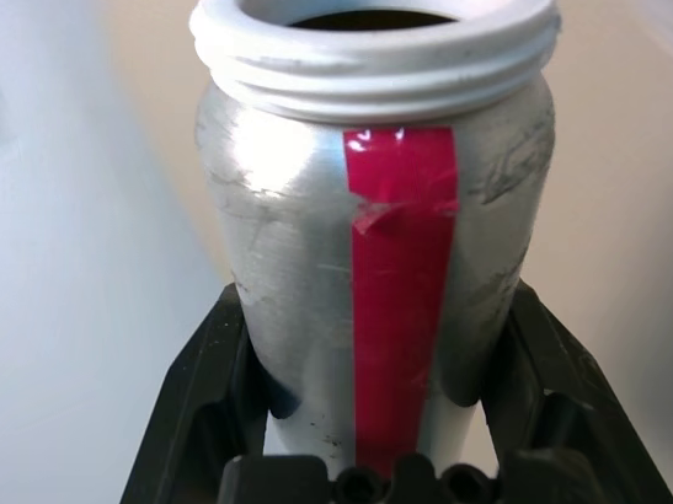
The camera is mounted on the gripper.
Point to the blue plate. No blue plate in view, so I can't say.
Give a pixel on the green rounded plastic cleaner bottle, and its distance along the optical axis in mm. I don't see the green rounded plastic cleaner bottle anywhere in the frame.
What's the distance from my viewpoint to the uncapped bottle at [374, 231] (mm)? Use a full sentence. The uncapped bottle at [374, 231] is at a depth of 61 mm.
